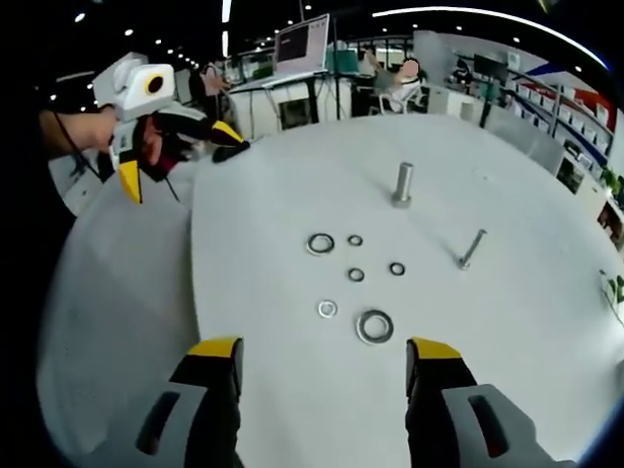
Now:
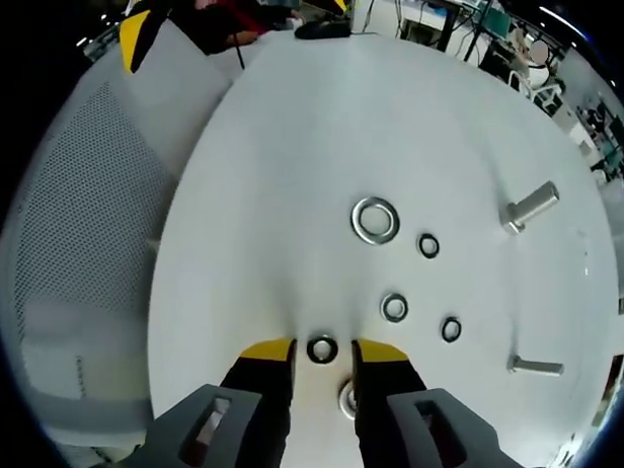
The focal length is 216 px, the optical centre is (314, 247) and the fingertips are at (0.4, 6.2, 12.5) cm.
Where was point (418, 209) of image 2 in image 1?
[340, 224]
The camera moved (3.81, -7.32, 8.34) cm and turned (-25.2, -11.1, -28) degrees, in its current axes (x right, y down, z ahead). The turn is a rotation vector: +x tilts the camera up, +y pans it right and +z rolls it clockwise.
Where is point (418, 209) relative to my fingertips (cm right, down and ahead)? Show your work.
Match in image 1: (340, 224)
Lens distortion: too large to triangulate
Estimated depth: about 14.3 cm
Right of the camera: about 7.6 cm
Down from the camera: about -2.8 cm
Offset = (right, down, depth) - fingertips = (7.6, -2.8, 14.3) - (0.4, 6.2, 12.5) = (7.2, -9.0, 1.8) cm
Would the fingertips close on that exact spot? no
